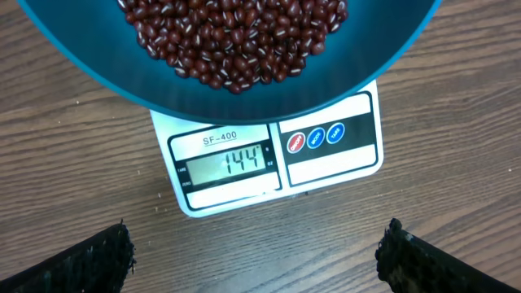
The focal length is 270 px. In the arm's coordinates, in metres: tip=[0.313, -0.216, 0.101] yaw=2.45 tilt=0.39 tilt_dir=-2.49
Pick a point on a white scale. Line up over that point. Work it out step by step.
White scale: pixel (239, 166)
Spot straight below the gripper: (248, 184)
Offset right in the picture: about -0.007 m
Offset up in the picture: about 0.013 m
Picture right, in the arm's axes = (cos(yaw), sin(yaw)) = (cos(2.45), sin(2.45)) = (-0.770, 0.638)
Picture up, in the arm's axes = (-sin(yaw), cos(yaw)) = (-0.638, -0.770)
Move = offset right * picture right + offset up * picture up = -0.007 * (-0.770, 0.638) + 0.013 * (-0.638, -0.770) = (-0.003, -0.014) m
New position = tip + move = (0.313, -0.216) + (-0.003, -0.014) = (0.310, -0.230) m
Length of the move = sqrt((-0.003)^2 + (-0.014)^2) = 0.014 m
Already lined up (within 0.02 m)? 0.014 < 0.02, so yes
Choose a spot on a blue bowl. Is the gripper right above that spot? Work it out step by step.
Blue bowl: pixel (84, 25)
Spot straight below the gripper: (248, 184)
Offset right in the picture: about -0.072 m
Offset up in the picture: about 0.082 m
Picture right, in the arm's axes = (cos(yaw), sin(yaw)) = (cos(2.45), sin(2.45)) = (-0.770, 0.638)
Picture up, in the arm's axes = (-sin(yaw), cos(yaw)) = (-0.638, -0.770)
Move = offset right * picture right + offset up * picture up = -0.072 * (-0.770, 0.638) + 0.082 * (-0.638, -0.770) = (0.003, -0.109) m
New position = tip + move = (0.313, -0.216) + (0.003, -0.109) = (0.316, -0.325) m
Length of the move = sqrt(0.003^2 + (-0.109)^2) = 0.109 m
Lined up (within 0.02 m)? 0.109 >= 0.02, so no
